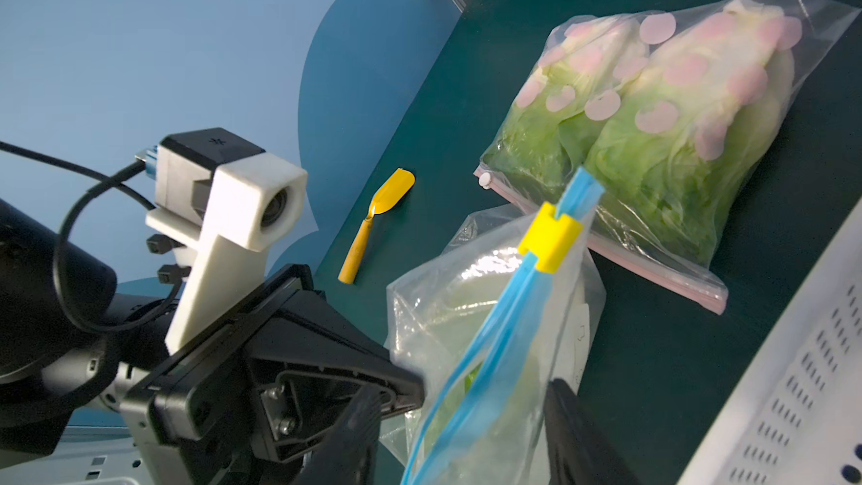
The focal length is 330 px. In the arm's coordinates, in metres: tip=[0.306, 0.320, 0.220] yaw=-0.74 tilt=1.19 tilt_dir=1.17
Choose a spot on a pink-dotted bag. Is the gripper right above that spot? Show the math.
Pink-dotted bag: at (824, 17)
Where the gripper would land: (645, 439)
Error right in the picture ~ 0.184 m
Error up in the picture ~ 0.206 m
Picture right, in the arm's axes = (cos(yaw), sin(yaw)) = (cos(-0.74), sin(-0.74)) = (0.738, -0.674)
Picture up, in the arm's axes = (-sin(yaw), cos(yaw)) = (0.674, 0.738)
Move = error right * picture right + error up * picture up = 0.184 * (0.738, -0.674) + 0.206 * (0.674, 0.738) = (0.275, 0.028) m
New position = tip + move = (0.306, 0.320) + (0.275, 0.028) = (0.581, 0.348) m
Length of the move = sqrt(0.275**2 + 0.028**2) = 0.276 m
Lined up (within 0.02 m)? 0.276 >= 0.02, so no
